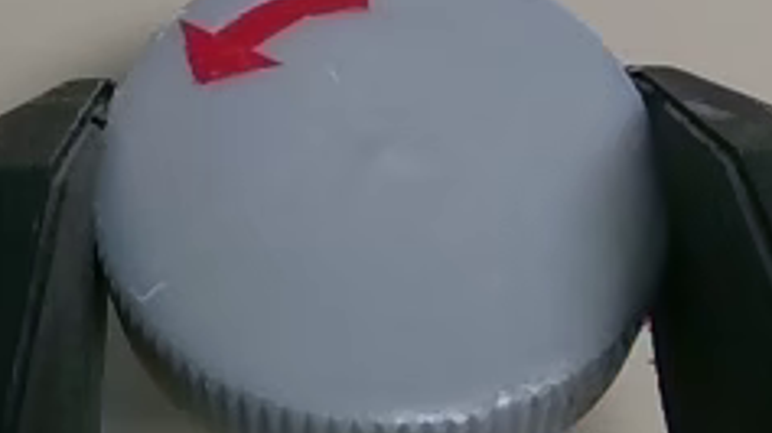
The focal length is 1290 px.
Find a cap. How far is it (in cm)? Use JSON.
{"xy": [379, 209], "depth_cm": 10.6}
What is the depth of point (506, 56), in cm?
11.7
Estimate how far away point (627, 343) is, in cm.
10.5
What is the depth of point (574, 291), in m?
0.10
